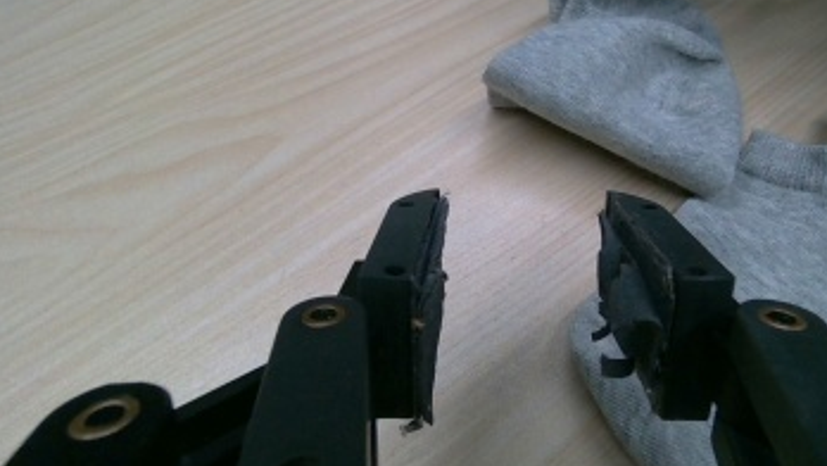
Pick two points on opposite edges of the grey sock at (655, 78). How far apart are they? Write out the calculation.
Physical size ≈ 7.1 cm
Edges: (540, 28), (741, 116)
Size in pixels = √((741 - 540)² + (116 - 28)²) = 219 px
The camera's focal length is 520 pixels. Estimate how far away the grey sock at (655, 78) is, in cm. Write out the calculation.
Depth = focal length × physical size / size in pixels = 520 × 7.1 / 219 = 16.9 cm
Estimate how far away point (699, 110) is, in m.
0.166
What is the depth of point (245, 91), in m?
0.191
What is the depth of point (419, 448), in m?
0.121
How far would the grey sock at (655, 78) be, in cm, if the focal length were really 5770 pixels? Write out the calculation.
Depth = focal length × physical size / size in pixels = 5770 × 7.1 / 219 = 187.1 cm
